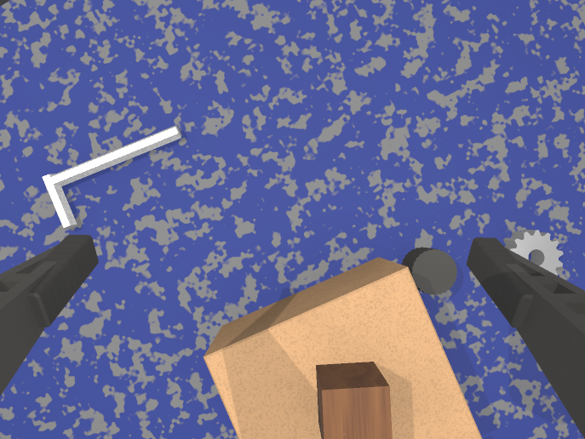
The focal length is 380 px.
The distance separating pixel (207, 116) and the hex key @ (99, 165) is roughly 2.5 inches.
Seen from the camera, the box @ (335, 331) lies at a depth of 6.3 inches.
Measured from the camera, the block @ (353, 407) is 5.3 inches away.
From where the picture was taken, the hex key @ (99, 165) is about 8.0 inches away.
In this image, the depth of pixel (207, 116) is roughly 8.3 inches.
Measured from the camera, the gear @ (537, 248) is 8.0 inches away.
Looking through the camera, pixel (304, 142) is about 8.3 inches away.
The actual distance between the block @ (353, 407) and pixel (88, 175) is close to 6.9 inches.
